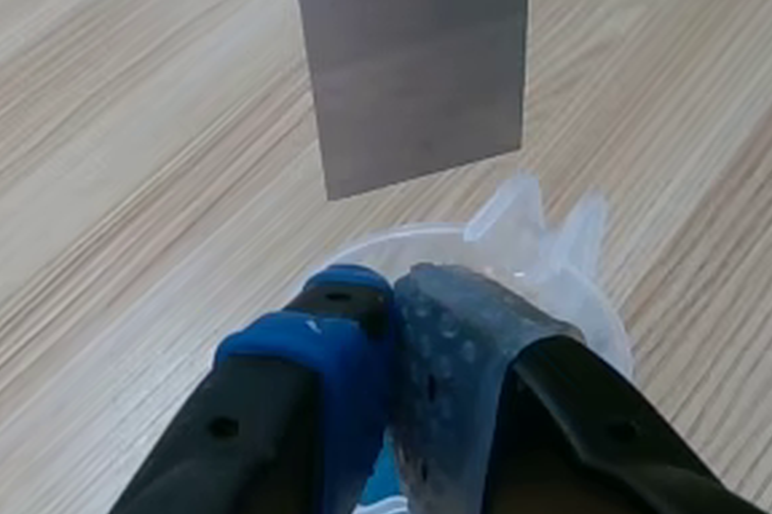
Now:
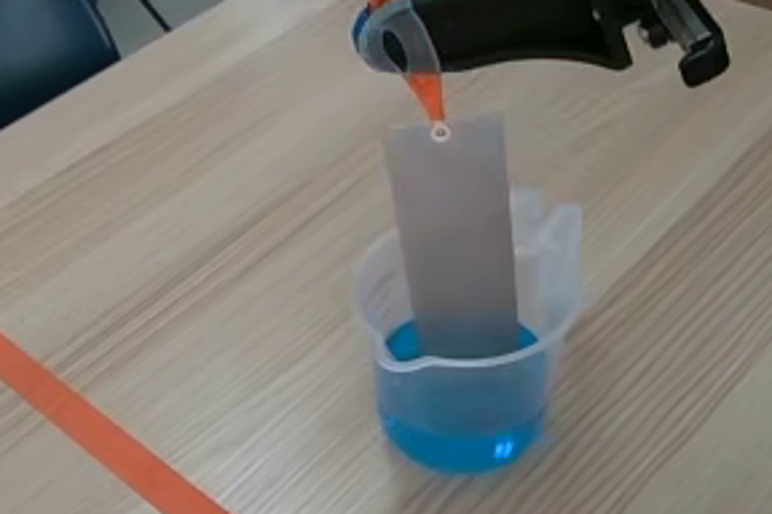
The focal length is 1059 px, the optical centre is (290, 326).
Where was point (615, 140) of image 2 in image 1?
[615, 69]
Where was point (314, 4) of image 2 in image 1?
out of view
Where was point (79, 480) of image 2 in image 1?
out of view
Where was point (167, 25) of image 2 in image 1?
out of view
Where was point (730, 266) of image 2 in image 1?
out of view
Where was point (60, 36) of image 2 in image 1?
out of view
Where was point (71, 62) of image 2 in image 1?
out of view
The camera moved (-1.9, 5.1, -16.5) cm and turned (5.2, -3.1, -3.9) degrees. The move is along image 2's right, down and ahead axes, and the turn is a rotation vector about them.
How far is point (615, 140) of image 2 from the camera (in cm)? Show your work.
Same point in image 1: (615, 69)
Lens distortion: small
Without the rotation = (615, 69) rotated by (-5.2, 3.1, 3.9) degrees = (686, 190)
Shift in x = 686 − 615 = 71 px
Pixels from centre = 686 − 290 = 396 px
Depth = (focal length × move right − pixels from centre × move ahead) ÷ shift = (1059 × (-1.9) − 396 × (-16.5)) ÷ 71 = (-2012.1 − (-6534)) ÷ 71 = 4521.9 ÷ 71 = 63.7 cm
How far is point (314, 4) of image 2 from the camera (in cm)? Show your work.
Same point in image 1: out of view, so can't triangulate
Estimated depth ≈ 78.5 cm
